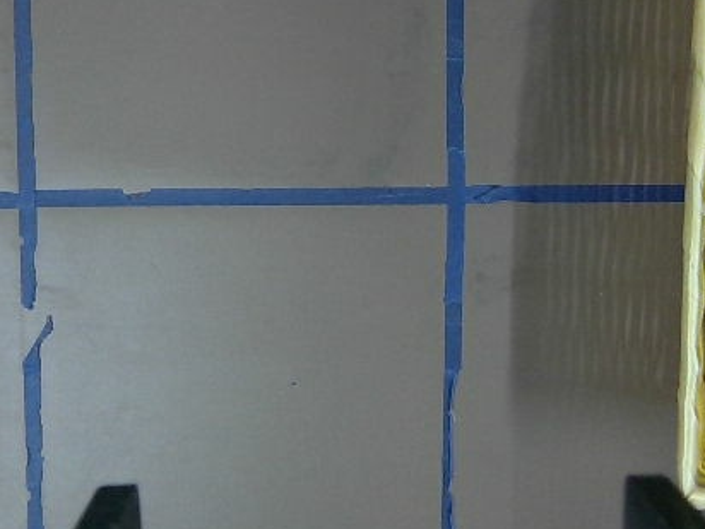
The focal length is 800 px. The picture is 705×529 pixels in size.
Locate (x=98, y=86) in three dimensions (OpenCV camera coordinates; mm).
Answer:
(-141, -99, 430)

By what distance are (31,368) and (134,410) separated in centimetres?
6.3

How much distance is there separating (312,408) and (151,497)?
0.354 feet

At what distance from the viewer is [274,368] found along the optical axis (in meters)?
0.458

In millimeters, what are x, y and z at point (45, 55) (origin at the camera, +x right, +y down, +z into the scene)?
(-170, -115, 426)

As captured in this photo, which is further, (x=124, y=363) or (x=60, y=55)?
(x=124, y=363)

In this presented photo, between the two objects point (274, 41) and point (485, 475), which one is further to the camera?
point (485, 475)

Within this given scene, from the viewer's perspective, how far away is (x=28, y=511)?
46.6 cm

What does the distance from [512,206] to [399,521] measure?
194mm

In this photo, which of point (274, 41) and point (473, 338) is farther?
point (473, 338)

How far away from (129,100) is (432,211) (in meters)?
0.180

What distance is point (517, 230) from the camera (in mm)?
451

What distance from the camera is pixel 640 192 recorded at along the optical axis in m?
0.452

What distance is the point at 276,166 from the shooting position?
1.445ft

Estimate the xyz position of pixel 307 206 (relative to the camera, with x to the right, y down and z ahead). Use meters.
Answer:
(-0.026, -0.033, 0.444)

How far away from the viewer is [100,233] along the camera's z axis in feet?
1.451

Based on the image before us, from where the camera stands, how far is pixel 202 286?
0.449 m

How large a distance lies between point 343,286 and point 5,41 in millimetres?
231

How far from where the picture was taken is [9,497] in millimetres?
464

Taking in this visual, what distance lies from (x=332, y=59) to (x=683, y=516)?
34.3 cm

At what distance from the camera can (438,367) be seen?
46.1 centimetres
